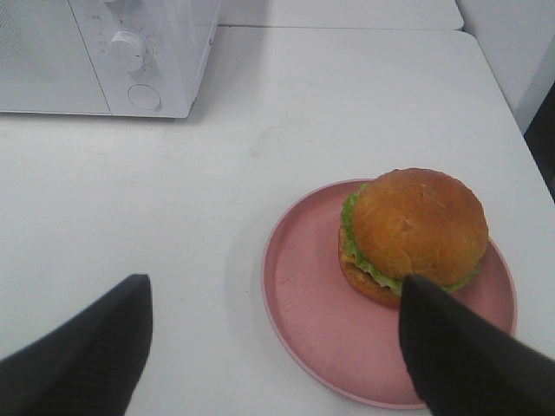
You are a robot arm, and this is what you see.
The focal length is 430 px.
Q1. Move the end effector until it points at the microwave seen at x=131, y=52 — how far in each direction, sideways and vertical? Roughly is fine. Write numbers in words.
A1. fourteen centimetres to the left, then five centimetres up

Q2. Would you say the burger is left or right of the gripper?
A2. right

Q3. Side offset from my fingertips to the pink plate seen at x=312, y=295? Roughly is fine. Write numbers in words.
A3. four centimetres to the right

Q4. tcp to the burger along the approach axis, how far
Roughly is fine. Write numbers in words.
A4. nineteen centimetres

